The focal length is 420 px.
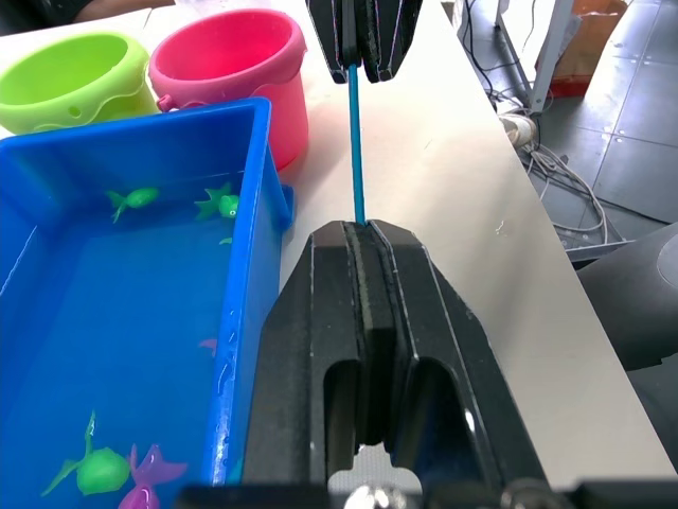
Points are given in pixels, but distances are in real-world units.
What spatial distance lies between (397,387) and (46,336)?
0.933 feet

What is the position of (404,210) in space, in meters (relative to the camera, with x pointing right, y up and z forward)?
(0.051, 0.030, 0.314)

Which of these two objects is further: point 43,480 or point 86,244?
point 86,244

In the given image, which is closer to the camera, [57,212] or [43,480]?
[43,480]

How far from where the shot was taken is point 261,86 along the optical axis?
0.935 feet

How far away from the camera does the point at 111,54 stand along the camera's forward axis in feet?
1.145

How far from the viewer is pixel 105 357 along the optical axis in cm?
25.0

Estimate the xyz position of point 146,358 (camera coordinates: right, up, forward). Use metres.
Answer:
(-0.114, -0.065, 0.246)

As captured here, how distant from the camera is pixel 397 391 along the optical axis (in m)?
0.060

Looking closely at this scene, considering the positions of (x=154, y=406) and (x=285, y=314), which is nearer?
(x=285, y=314)

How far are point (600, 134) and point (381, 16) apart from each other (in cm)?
145.9

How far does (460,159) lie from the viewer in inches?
13.65

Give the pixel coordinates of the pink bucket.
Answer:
(232, 64)

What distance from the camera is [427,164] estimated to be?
0.348 m

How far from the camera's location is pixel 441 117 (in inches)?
15.37

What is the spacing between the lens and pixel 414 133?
37.9 cm

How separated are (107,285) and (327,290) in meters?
0.274

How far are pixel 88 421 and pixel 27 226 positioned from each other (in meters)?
0.156
